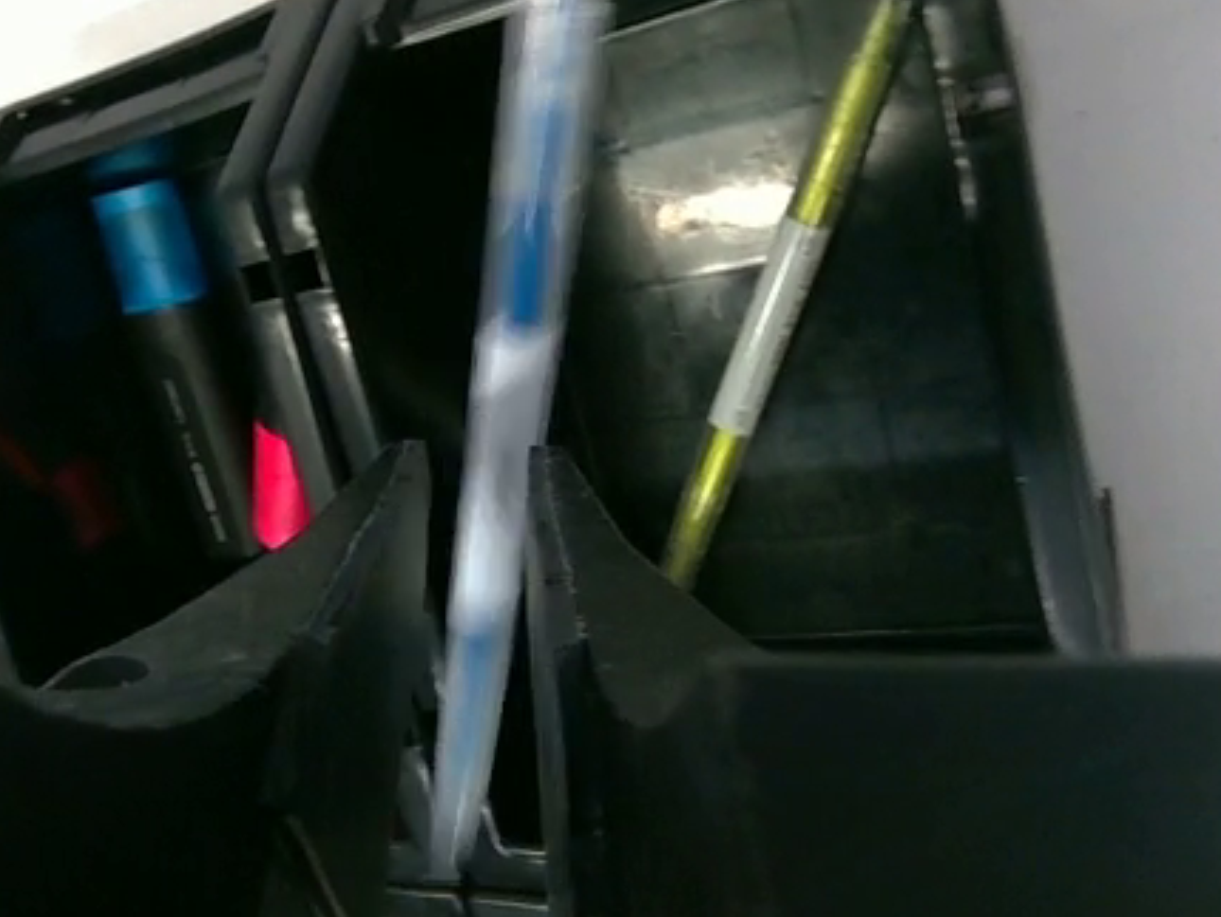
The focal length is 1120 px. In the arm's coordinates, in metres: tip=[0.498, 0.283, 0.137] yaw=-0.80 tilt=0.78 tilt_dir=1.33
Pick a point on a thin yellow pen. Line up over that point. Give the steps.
Thin yellow pen: pixel (827, 174)
Spot straight below the gripper: (726, 313)
Error right in the picture ≈ 0.021 m
Error up in the picture ≈ 0.032 m
Picture right, in the arm's axes = (cos(yaw), sin(yaw)) = (cos(-0.80), sin(-0.80)) = (0.697, -0.717)
Picture up, in the arm's axes = (-sin(yaw), cos(yaw)) = (0.717, 0.697)
Move = error right * picture right + error up * picture up = 0.021 * (0.697, -0.717) + 0.032 * (0.717, 0.697) = (0.038, 0.007) m
Target = tip + move = (0.498, 0.283) + (0.038, 0.007) = (0.536, 0.290) m
Distance to move = sqrt(0.038^2 + 0.007^2) = 0.039 m
Lined up before the move (within 0.02 m)? 0.039 >= 0.02, so no
